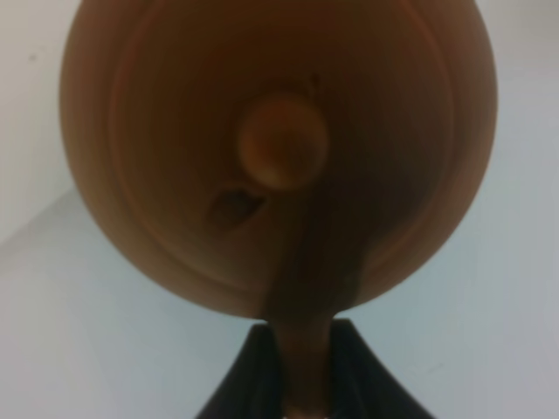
Between the surface at (x=254, y=381) and the surface at (x=9, y=97), the one closer to the camera is the surface at (x=254, y=381).
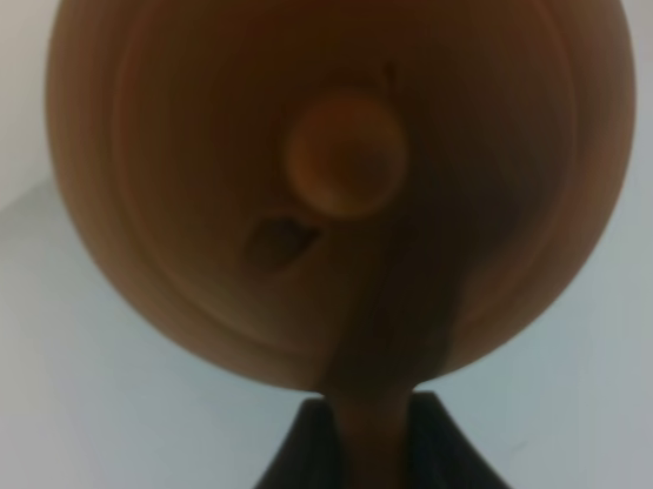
Between the surface at (x=333, y=456) and the surface at (x=28, y=232), the one closer to the camera is the surface at (x=333, y=456).
